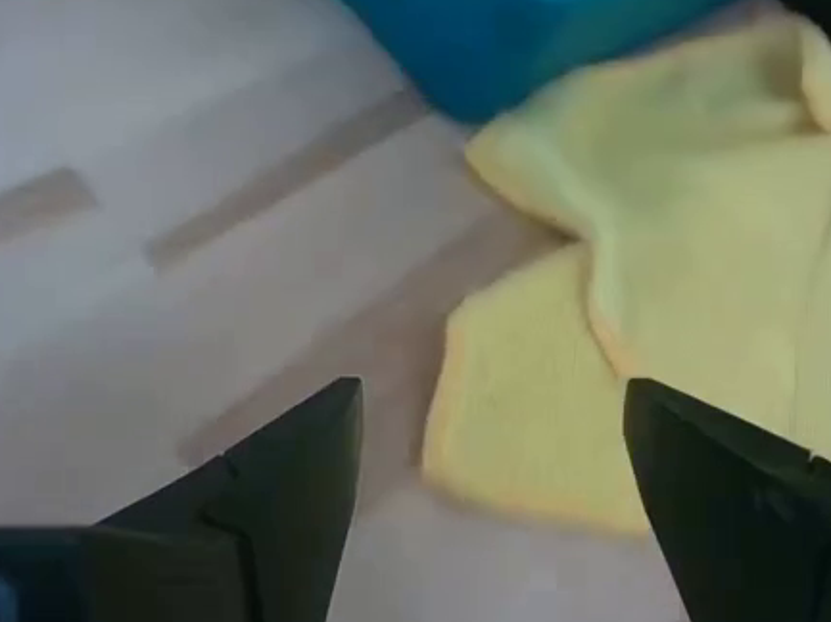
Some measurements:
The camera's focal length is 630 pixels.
Give the depth of the yellow towel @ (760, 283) relative to the camera.
A) 23.9 centimetres B) 16.9 centimetres
Answer:
A
Is the yellow towel right of the gripper or left of it?
A) left B) right
Answer:
B
